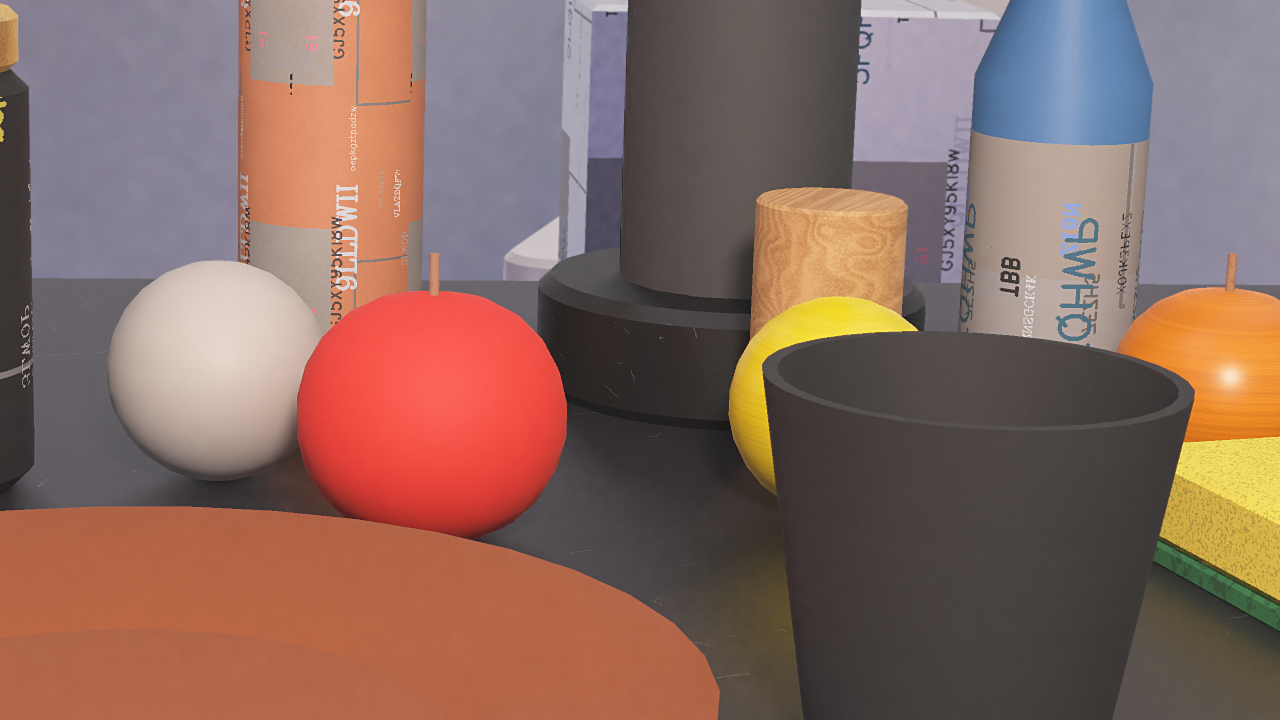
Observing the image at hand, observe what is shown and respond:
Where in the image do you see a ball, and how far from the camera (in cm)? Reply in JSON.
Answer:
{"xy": [212, 369], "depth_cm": 67.6}

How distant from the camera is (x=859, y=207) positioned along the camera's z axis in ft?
2.361

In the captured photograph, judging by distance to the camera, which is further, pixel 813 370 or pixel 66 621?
pixel 66 621

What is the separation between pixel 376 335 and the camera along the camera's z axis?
0.635 metres

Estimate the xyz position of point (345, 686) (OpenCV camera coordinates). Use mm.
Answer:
(-60, 67, 545)

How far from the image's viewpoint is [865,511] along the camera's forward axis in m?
0.489

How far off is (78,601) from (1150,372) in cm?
23.5

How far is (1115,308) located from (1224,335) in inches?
2.11

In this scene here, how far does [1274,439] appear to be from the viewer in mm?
680

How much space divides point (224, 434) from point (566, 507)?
0.090 m

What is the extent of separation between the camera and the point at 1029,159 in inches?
29.13

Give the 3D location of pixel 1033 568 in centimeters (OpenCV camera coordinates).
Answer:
(7.1, 3.8, 48.5)

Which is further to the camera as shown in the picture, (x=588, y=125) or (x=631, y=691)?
(x=588, y=125)

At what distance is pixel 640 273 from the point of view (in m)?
0.806

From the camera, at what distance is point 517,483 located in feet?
2.096

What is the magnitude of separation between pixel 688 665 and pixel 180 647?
0.373 ft

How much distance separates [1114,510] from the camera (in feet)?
1.601

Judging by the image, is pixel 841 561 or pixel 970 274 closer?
pixel 841 561
